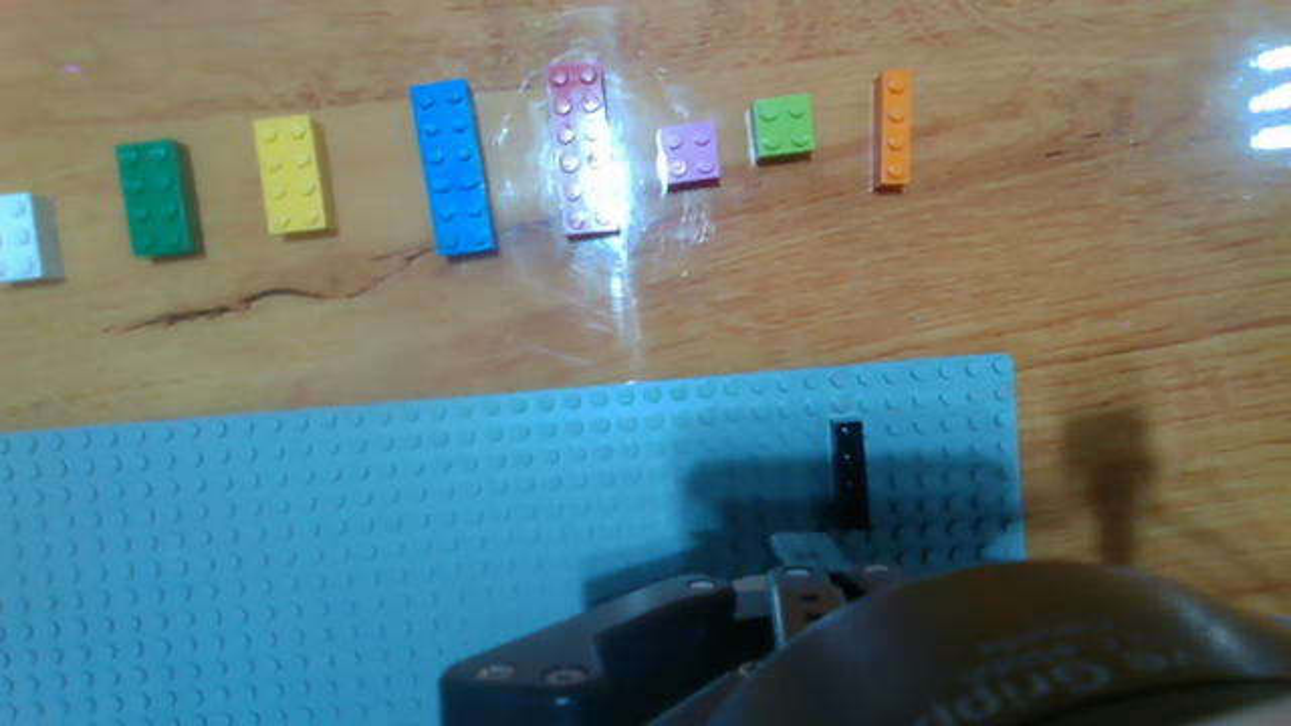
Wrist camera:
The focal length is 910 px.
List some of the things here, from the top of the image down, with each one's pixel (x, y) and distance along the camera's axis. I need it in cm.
blue lego brick: [444, 117], 26.0 cm
lime green lego brick: [781, 126], 26.1 cm
pink lego brick: [688, 154], 26.1 cm
orange lego brick: [892, 162], 26.3 cm
yellow lego brick: [291, 164], 26.0 cm
dark green lego brick: [156, 176], 25.8 cm
pink lego brick: [590, 202], 26.3 cm
white lego brick: [29, 240], 25.9 cm
blue lego baseplate: [313, 565], 27.5 cm

